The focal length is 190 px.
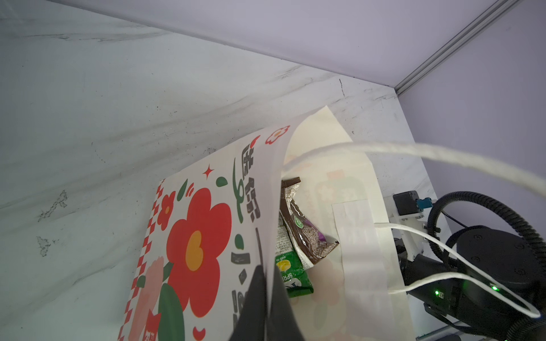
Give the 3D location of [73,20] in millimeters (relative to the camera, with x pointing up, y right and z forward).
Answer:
(294, -416, 408)

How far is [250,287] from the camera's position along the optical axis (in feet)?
0.256

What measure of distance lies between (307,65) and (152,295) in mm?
655

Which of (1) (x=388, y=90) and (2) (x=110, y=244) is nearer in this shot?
(2) (x=110, y=244)

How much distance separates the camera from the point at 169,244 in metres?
0.192

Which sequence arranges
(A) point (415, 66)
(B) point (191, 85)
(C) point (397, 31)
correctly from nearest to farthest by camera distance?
(B) point (191, 85) → (C) point (397, 31) → (A) point (415, 66)

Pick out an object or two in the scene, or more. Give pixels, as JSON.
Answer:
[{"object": "cord handles", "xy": [414, 148]}]

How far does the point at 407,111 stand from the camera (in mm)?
780

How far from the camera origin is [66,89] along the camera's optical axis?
1.168ft

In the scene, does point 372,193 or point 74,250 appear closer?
point 372,193

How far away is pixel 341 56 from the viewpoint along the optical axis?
636 mm

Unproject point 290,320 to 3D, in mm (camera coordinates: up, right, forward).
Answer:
(-47, 7, 63)

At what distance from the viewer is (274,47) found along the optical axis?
0.580 m

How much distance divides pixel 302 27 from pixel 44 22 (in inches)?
22.64

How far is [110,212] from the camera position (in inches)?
12.31

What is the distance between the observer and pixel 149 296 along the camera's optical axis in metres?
0.187

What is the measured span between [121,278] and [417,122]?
972mm

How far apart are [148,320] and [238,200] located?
0.487ft
